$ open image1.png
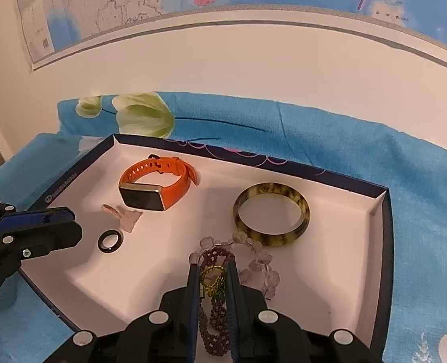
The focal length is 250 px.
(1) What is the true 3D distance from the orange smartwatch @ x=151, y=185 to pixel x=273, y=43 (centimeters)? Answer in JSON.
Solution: {"estimate_cm": 19.1}
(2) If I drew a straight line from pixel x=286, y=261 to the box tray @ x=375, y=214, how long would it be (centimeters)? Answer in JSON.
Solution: {"estimate_cm": 9.0}
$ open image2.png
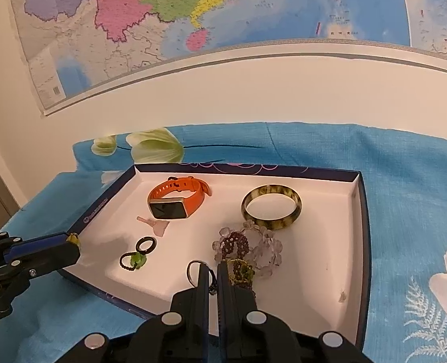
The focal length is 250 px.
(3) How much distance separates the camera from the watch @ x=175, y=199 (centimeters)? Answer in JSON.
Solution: {"estimate_cm": 25.3}
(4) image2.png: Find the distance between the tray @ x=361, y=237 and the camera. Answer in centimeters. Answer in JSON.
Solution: {"estimate_cm": 17.5}
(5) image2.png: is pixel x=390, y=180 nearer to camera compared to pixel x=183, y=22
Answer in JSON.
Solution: {"estimate": true}
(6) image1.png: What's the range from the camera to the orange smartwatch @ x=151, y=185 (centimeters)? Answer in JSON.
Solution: {"estimate_cm": 19.6}
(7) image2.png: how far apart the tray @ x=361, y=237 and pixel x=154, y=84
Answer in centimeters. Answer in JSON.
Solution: {"estimate_cm": 35.7}
